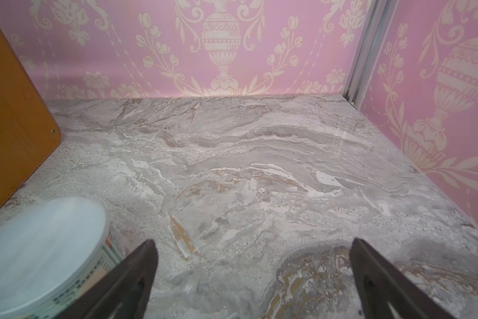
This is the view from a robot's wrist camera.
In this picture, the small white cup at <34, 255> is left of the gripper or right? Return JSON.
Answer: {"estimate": "left"}
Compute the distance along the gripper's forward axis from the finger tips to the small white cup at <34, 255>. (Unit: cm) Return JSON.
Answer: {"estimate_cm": 1.2}
